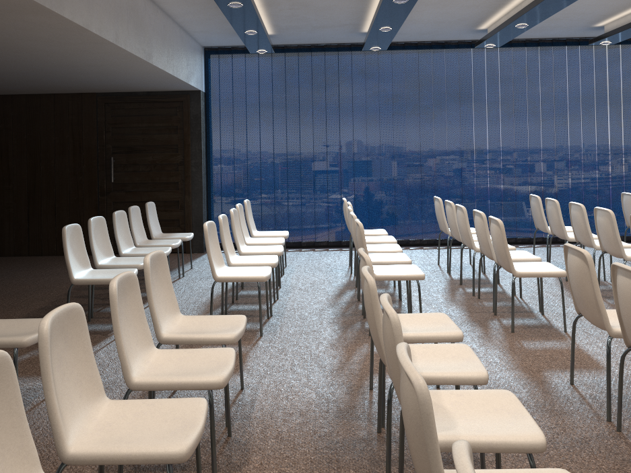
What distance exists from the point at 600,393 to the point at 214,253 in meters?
3.06

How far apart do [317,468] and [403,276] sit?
218 centimetres

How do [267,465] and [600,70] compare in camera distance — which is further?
[600,70]

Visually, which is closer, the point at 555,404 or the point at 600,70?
the point at 555,404

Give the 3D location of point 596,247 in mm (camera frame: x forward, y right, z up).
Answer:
(6068, 2827, -99)

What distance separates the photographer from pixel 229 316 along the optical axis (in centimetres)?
371

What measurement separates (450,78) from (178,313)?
6.54m

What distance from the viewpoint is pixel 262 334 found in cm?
491

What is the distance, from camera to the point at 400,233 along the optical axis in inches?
360

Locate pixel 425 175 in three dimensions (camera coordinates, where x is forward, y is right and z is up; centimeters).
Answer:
(902, 168, 94)

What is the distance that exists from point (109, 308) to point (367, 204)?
14.6 feet

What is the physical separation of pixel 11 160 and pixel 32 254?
1.46m

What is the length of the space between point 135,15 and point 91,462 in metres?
4.59

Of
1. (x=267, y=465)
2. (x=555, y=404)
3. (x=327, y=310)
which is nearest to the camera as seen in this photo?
(x=267, y=465)

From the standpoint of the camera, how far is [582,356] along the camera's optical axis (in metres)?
4.32

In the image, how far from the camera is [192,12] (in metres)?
6.60

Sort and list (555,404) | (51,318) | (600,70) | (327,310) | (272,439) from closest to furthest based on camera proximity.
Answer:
(51,318), (272,439), (555,404), (327,310), (600,70)

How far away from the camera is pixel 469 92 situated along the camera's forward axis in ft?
29.1

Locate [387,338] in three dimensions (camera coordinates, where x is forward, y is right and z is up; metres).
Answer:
(2.24, 0.26, -0.36)

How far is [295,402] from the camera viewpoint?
365cm

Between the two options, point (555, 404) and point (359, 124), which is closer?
point (555, 404)

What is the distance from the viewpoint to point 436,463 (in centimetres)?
152

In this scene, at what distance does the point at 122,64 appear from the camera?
241 inches
